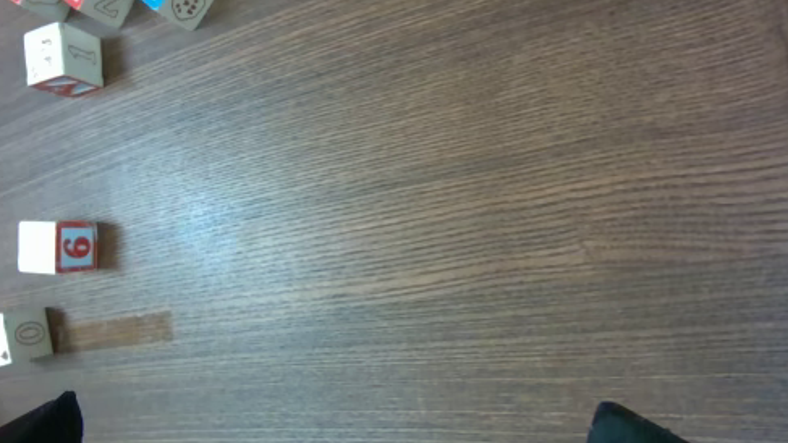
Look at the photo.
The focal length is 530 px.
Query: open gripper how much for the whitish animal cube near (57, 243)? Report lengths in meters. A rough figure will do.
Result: 0.03 meters
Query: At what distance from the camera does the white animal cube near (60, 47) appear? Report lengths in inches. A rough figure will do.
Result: 11 inches
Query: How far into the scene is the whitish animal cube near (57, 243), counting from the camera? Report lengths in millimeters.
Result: 288 millimeters
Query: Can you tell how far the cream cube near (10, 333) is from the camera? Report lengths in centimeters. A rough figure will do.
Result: 31 centimeters
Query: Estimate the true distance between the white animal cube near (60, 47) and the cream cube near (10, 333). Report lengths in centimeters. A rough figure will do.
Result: 17 centimeters
